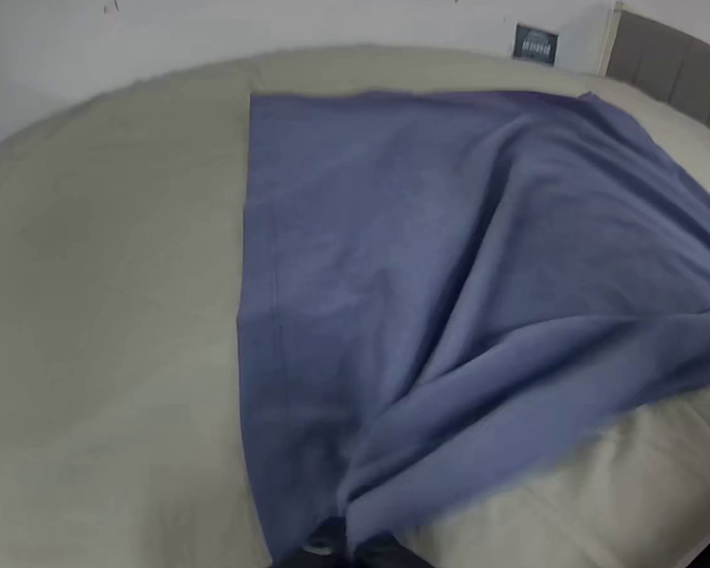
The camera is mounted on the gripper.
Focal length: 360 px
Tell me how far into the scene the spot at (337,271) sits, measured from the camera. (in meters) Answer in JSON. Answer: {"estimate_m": 0.207}
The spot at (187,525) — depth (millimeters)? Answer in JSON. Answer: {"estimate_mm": 117}
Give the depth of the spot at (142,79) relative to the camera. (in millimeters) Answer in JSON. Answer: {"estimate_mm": 760}
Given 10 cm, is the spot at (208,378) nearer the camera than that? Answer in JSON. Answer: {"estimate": false}
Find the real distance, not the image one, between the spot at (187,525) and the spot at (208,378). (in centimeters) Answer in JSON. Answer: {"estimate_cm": 7.1}
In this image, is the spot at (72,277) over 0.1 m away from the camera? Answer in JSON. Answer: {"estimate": true}
